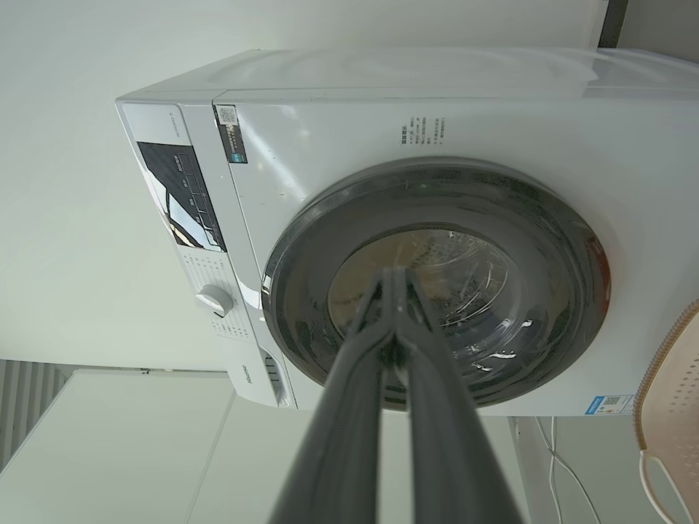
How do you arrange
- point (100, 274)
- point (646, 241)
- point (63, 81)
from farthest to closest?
point (100, 274)
point (63, 81)
point (646, 241)

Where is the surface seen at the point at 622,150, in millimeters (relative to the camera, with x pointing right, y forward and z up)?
(302, 362, 125)

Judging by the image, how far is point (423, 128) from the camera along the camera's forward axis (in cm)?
37.6

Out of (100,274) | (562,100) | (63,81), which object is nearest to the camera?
(562,100)

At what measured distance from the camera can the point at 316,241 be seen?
0.447 meters

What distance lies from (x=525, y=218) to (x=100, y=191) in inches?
49.56

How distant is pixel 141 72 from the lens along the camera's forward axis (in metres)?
0.943

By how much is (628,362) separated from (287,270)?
1.929 ft

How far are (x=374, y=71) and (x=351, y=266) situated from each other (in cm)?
28.0

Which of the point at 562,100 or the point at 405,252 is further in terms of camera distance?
the point at 405,252

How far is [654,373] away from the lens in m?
0.468

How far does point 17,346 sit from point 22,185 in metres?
1.004

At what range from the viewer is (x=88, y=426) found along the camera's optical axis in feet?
5.271

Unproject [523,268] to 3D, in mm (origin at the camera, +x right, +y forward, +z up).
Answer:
(230, 452, -8)

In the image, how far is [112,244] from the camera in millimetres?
1310

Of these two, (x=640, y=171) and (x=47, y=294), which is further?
(x=47, y=294)

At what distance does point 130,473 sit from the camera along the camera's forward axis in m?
1.422

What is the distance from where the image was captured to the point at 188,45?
891 mm

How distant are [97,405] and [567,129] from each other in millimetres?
2048

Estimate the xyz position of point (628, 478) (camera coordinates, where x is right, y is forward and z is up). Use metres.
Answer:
(0.636, 0.740, -0.501)

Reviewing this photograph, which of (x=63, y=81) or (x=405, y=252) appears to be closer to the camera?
(x=405, y=252)

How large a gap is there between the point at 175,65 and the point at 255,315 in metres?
0.717

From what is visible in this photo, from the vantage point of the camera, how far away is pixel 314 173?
0.425 metres
